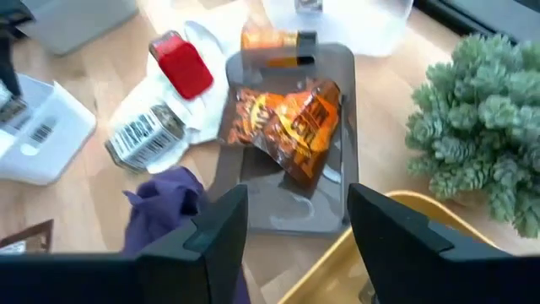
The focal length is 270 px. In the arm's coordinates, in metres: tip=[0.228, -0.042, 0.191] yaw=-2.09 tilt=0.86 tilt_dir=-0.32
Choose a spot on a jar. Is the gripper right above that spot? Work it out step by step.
Jar: at (144, 138)
Going straight down, the gripper lands at: (322, 257)
Offset right in the image ≈ -0.202 m
Offset up in the image ≈ 0.133 m
Image right, in the arm's axes = (cos(yaw), sin(yaw)) = (cos(-2.09), sin(-2.09)) = (-0.496, -0.868)
Image up, in the arm's axes = (-sin(yaw), cos(yaw)) = (0.868, -0.496)
Move = offset right * image right + offset up * image up = -0.202 * (-0.496, -0.868) + 0.133 * (0.868, -0.496) = (0.216, 0.109) m
Goal = tip + move = (0.228, -0.042) + (0.216, 0.109) = (0.444, 0.067) m
Distance to move = sqrt(0.216^2 + 0.109^2) = 0.242 m
Lined up (within 0.02 m)? 0.242 >= 0.02, so no
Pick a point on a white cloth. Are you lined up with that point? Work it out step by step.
White cloth: at (207, 100)
Going straight down, the gripper lands at: (322, 257)
Offset right in the image ≈ -0.130 m
Offset up in the image ≈ 0.188 m
Image right, in the arm's axes = (cos(yaw), sin(yaw)) = (cos(-2.09), sin(-2.09)) = (-0.496, -0.868)
Image up, in the arm's axes = (-sin(yaw), cos(yaw)) = (0.868, -0.496)
Move = offset right * image right + offset up * image up = -0.130 * (-0.496, -0.868) + 0.188 * (0.868, -0.496) = (0.228, 0.020) m
Goal = tip + move = (0.228, -0.042) + (0.228, 0.020) = (0.456, -0.022) m
Distance to move = sqrt(0.228^2 + 0.020^2) = 0.229 m
Lined up (within 0.02 m)? 0.229 >= 0.02, so no
